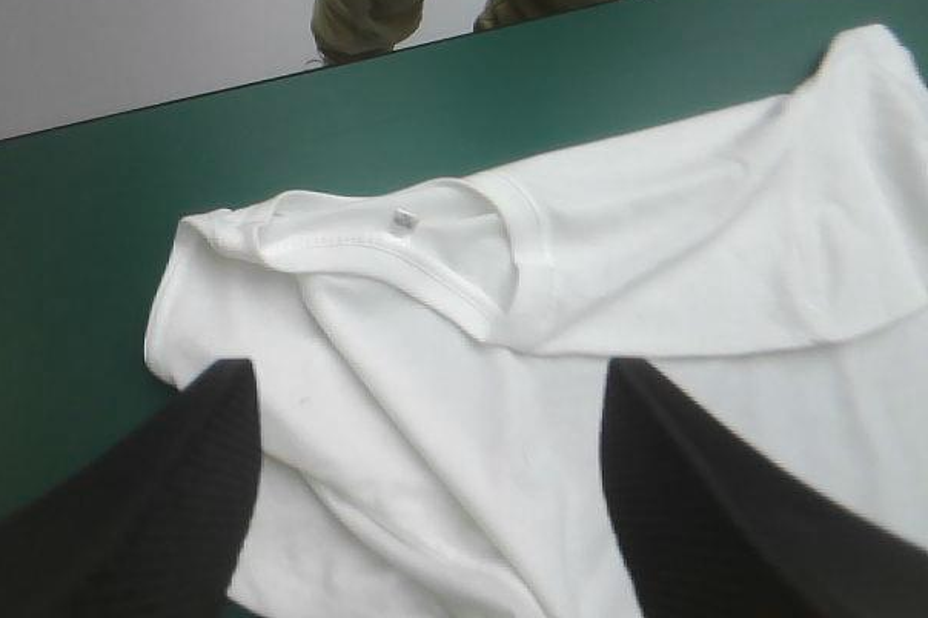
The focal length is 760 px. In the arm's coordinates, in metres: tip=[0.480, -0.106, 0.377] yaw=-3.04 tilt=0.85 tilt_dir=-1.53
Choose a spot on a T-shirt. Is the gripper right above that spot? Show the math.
T-shirt: pixel (669, 279)
Going straight down, the gripper lands at: (405, 551)
Gap right in the picture ≈ 0.157 m
Gap up in the picture ≈ 0.142 m
Picture right, in the arm's axes = (cos(yaw), sin(yaw)) = (cos(-3.04), sin(-3.04)) = (-0.995, -0.101)
Picture up, in the arm's axes = (-sin(yaw), cos(yaw)) = (0.101, -0.995)
Move = gap right × picture right + gap up × picture up = 0.157 × (-0.995, -0.101) + 0.142 × (0.101, -0.995) = (-0.142, -0.157) m
Target = tip + move = (0.480, -0.106) + (-0.142, -0.157) = (0.338, -0.263) m
Distance to move = √((-0.142)² + (-0.157)²) = 0.212 m
Lined up (within 0.02 m)? 0.212 ≥ 0.02, so no
